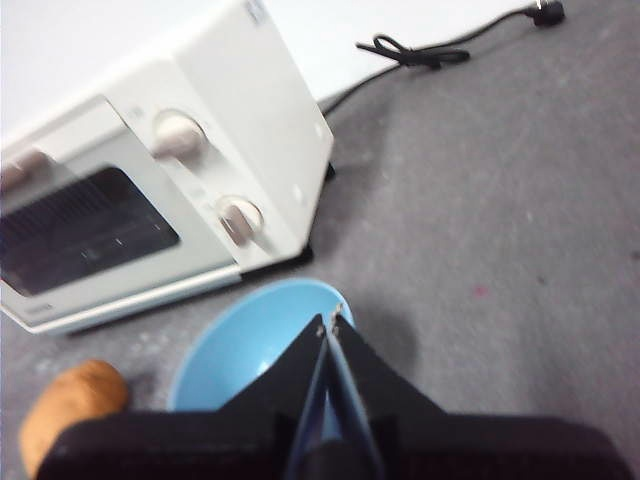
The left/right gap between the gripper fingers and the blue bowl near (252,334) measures 5 centimeters to the left.
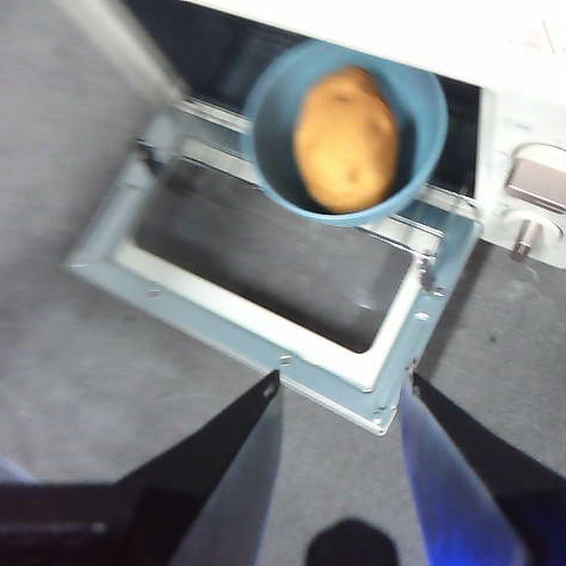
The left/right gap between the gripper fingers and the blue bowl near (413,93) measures 4 centimeters to the right.
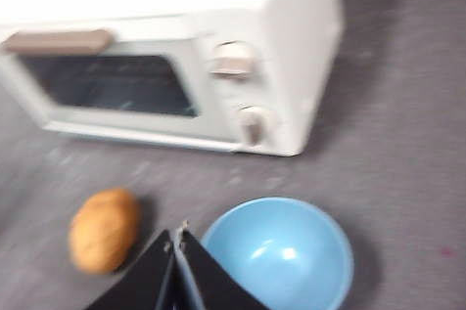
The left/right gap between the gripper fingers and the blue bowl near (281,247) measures 10 centimeters to the right.
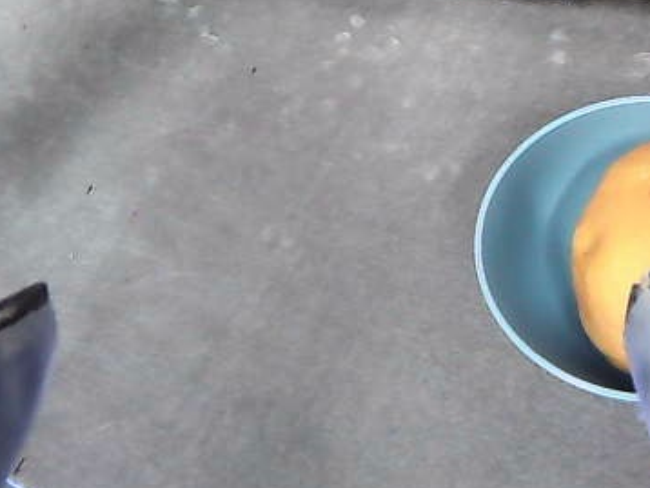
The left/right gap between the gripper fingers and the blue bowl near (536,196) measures 8 centimeters to the right.
